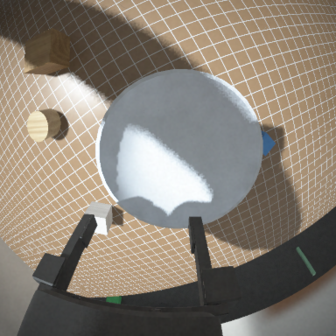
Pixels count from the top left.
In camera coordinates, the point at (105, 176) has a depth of 14 cm.
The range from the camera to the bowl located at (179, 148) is 16 cm.
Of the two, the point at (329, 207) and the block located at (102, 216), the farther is the point at (329, 207).
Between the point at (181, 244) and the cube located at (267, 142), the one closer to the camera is the cube located at (267, 142).
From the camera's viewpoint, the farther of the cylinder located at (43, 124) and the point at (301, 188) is the point at (301, 188).
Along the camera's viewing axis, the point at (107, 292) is 31 cm out.
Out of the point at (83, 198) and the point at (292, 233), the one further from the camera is the point at (292, 233).
